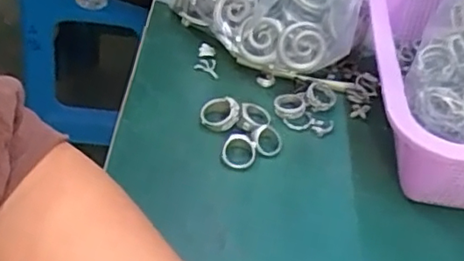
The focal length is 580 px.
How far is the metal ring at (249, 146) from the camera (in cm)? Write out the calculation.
Opposite edges: (238, 133), (238, 169)
Physical span ≈ 2.6 cm
Span in the image = 169 - 133 = 36 px
Depth = focal length * physical span / span in the image = 580 * 2.6 / 36 = 41.9 cm
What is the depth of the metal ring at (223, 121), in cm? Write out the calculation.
Opposite edges: (199, 114), (239, 114)
Physical span ≈ 3.0 cm
Span in the image = 239 - 199 = 40 px
Depth = focal length * physical span / span in the image = 580 * 3.0 / 40 = 43.5 cm
